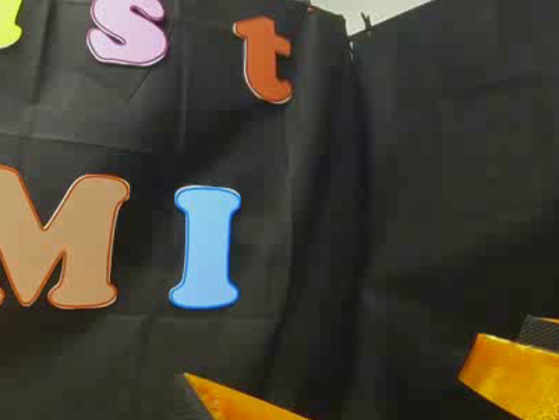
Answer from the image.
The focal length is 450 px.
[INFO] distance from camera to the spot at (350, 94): 1.134 m
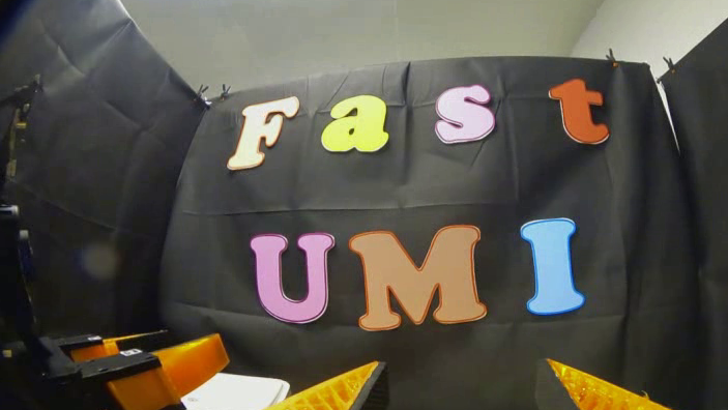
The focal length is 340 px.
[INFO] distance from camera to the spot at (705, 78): 0.690 m
